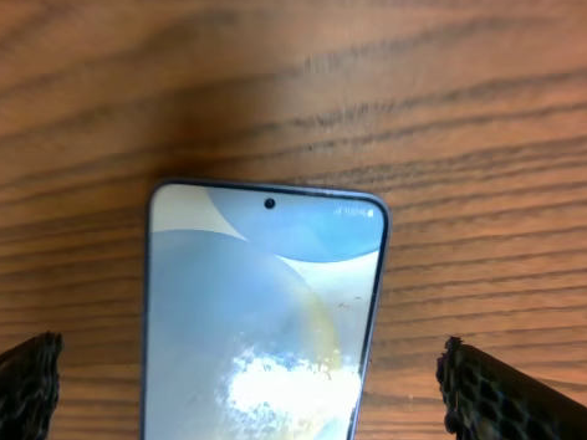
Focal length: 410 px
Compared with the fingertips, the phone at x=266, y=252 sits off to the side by 0.5 cm to the right.
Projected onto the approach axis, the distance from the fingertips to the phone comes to 3.9 cm.
